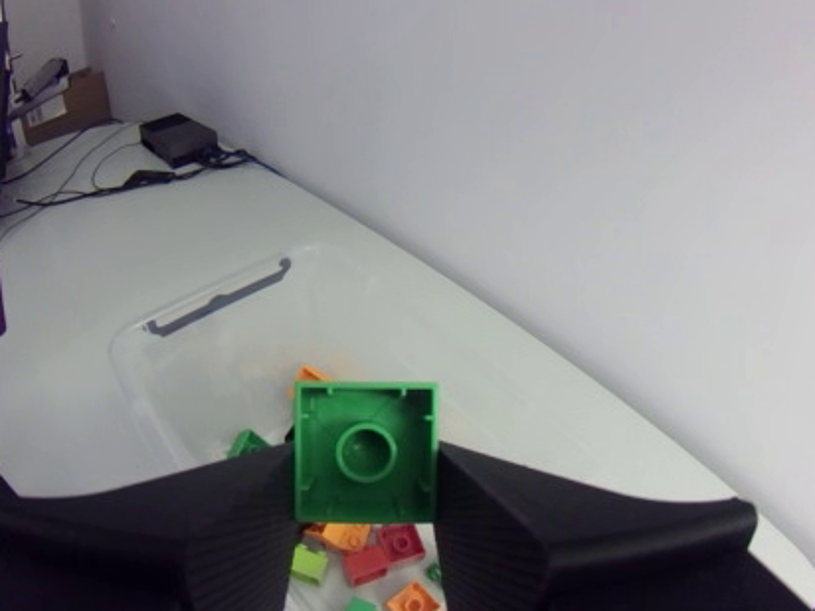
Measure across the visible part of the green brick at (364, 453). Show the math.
True size ≈ 3.3 cm
Edge pixels: (364, 382), (364, 523)
Size in the image = 523 − 382 = 141 px
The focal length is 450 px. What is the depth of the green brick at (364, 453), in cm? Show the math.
Distance from the camera = focal length × true size ÷ size in the image = 450 × 3.3 ÷ 141 = 10.5 cm
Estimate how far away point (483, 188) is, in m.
0.524
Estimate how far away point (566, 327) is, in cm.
52.4
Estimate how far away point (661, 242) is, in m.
0.379
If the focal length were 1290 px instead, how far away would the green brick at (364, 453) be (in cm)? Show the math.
Distance from the camera = focal length × true size ÷ size in the image = 1290 × 3.3 ÷ 141 = 30.2 cm
